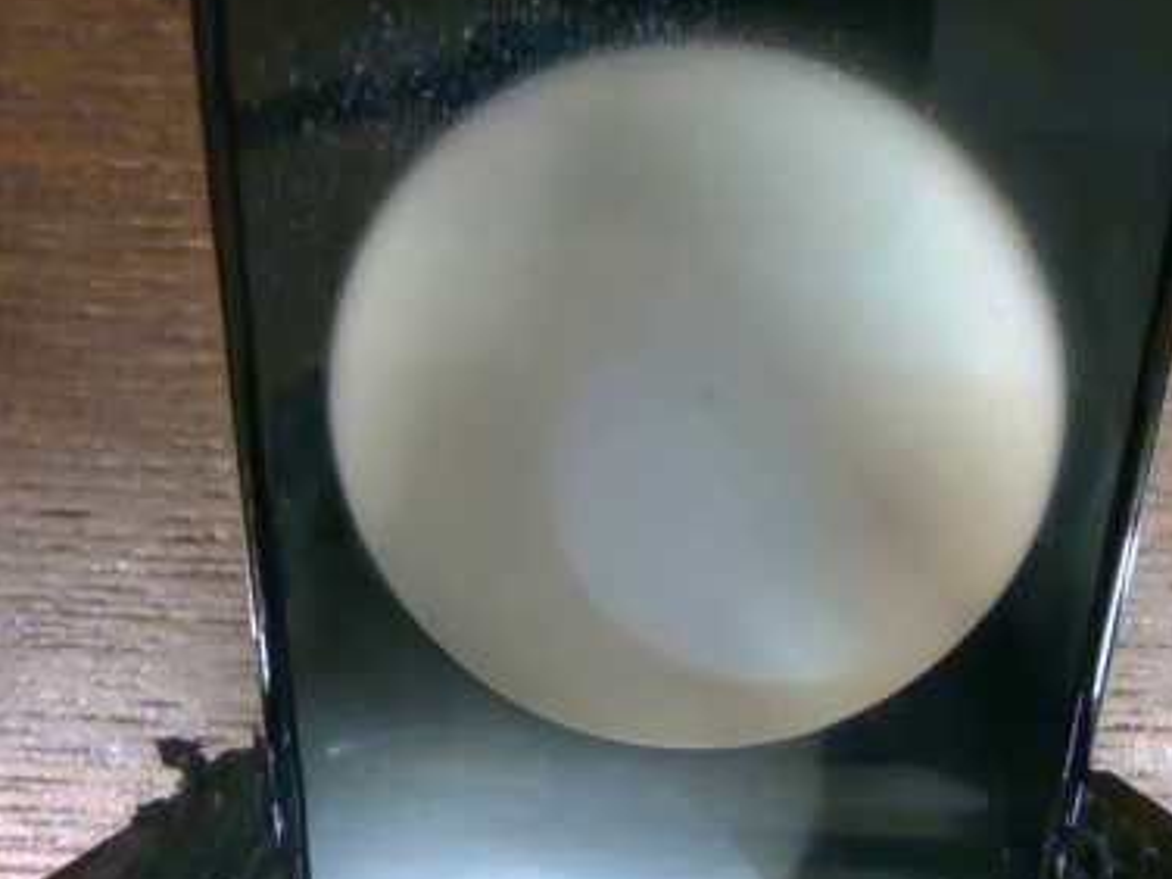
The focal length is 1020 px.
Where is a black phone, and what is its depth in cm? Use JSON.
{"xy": [553, 871], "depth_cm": 9.7}
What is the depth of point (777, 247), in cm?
7.5
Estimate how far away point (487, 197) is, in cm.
7.5
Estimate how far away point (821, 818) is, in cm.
9.6
